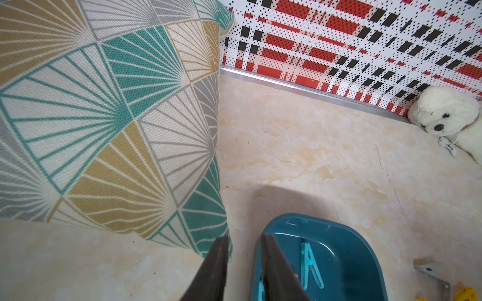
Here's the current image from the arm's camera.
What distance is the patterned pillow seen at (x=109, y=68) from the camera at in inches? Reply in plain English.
The patterned pillow is at a depth of 5.6 inches.
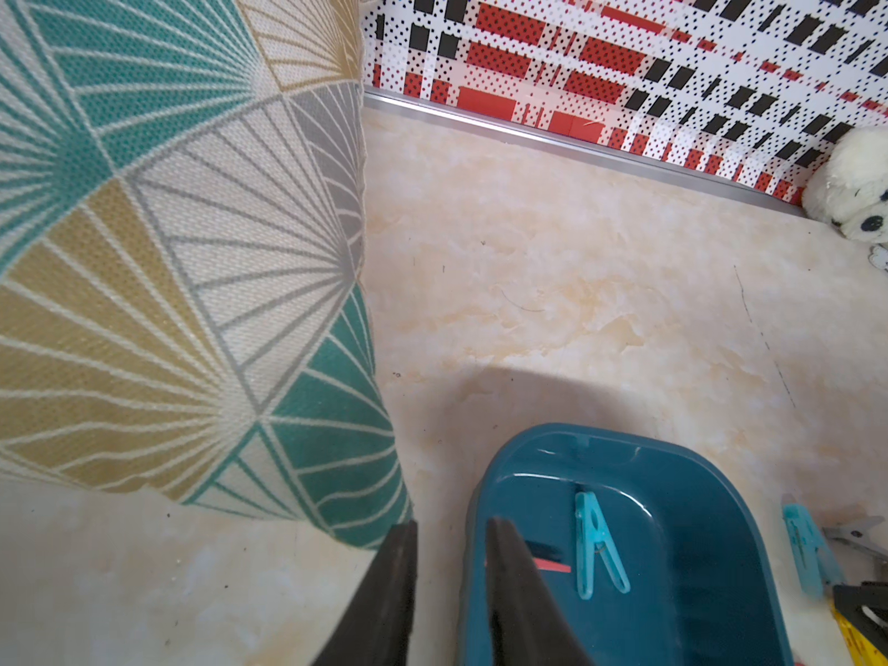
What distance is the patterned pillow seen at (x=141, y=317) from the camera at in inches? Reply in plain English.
The patterned pillow is at a depth of 4.1 inches.
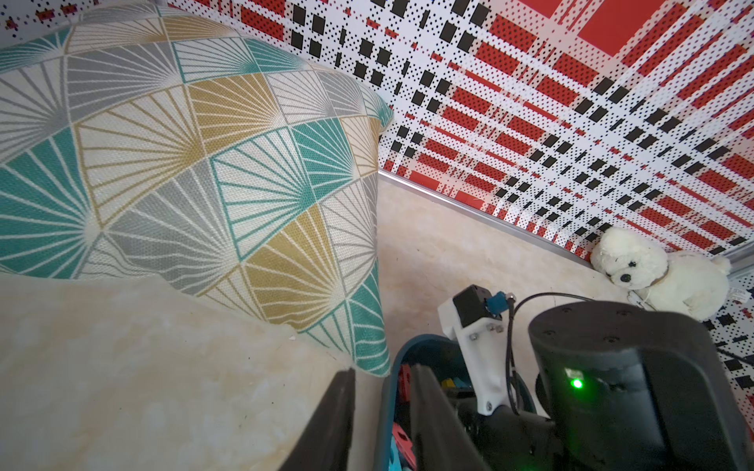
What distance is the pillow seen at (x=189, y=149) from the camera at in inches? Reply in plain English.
The pillow is at a depth of 7.4 inches.
